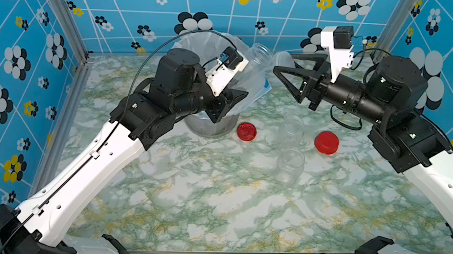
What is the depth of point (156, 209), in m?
0.85
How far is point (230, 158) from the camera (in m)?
0.95
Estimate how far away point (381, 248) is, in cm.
65.2
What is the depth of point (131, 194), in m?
0.88
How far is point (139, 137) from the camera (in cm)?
46.4
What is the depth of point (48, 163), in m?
0.99
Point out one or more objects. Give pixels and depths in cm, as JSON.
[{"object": "clear jar of mung beans", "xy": [293, 138], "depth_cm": 100.9}, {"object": "small red jar lid", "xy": [246, 132], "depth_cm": 101.1}, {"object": "clear jar large red lid", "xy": [288, 172], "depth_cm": 92.8}]
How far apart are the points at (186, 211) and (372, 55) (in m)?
0.95
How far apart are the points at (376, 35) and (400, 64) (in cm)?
82.3
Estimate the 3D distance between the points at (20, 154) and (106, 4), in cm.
55.5
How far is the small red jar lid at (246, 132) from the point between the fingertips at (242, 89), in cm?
37.0
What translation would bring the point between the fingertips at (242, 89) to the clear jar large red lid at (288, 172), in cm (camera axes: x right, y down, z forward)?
16.5, 25.8, 25.2
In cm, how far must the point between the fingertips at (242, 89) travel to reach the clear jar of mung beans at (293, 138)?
42.5
